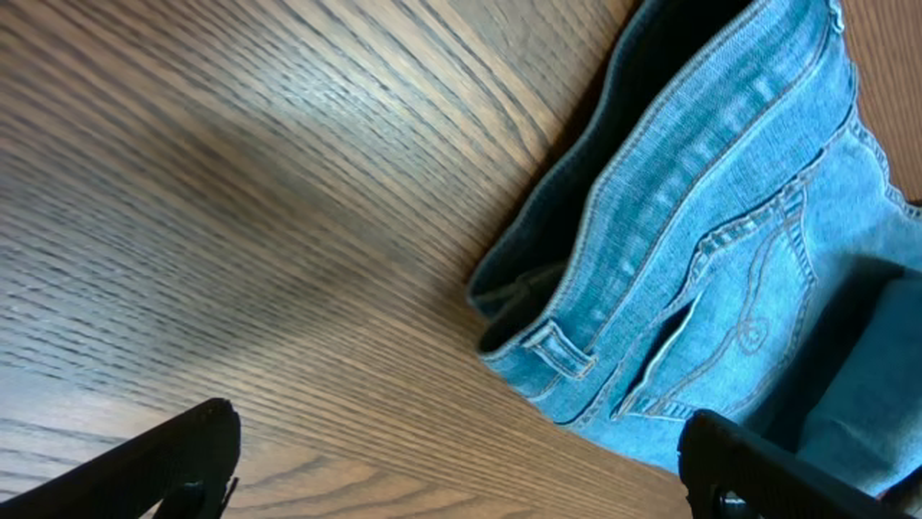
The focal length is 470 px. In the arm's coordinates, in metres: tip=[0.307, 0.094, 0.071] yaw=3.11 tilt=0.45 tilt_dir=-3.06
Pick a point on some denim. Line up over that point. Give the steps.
Denim: at (738, 206)
Spot straight below the gripper: (356, 270)
Offset right in the picture ~ 0.151 m
Offset up in the picture ~ 0.015 m
Picture right, in the arm's axes = (cos(yaw), sin(yaw)) = (cos(3.11), sin(3.11)) = (-1.000, 0.032)
Picture up, in the arm's axes = (-sin(yaw), cos(yaw)) = (-0.032, -1.000)
Move = offset right * picture right + offset up * picture up = 0.151 * (-1.000, 0.032) + 0.015 * (-0.032, -1.000) = (-0.151, -0.010) m
Target = tip + move = (0.307, 0.094) + (-0.151, -0.010) = (0.156, 0.084) m
Length of the move = sqrt((-0.151)**2 + (-0.010)**2) = 0.151 m
Lined up before moving (within 0.02 m)? 0.151 >= 0.02, so no
